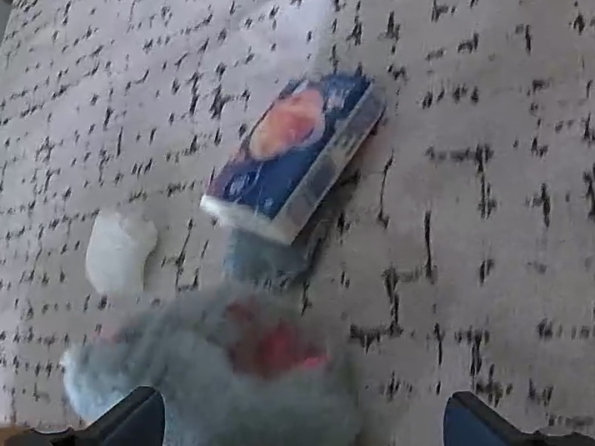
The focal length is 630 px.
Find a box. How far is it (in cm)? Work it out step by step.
Position in the image: (267, 192)
Endpoints: (240, 228), (349, 74)
Size in the image = √((349 - 240)² + (228 - 74)²) = 189 px
Physical size ≈ 7.5 cm
Distance from the camera = focal length · physical size / size in the image = 630 · 7.5 / 189 = 25.0 cm
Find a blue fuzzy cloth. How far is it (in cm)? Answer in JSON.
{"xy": [252, 439], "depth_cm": 18.4}
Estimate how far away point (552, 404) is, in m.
0.181
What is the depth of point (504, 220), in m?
0.203
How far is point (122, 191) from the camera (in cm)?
38.0
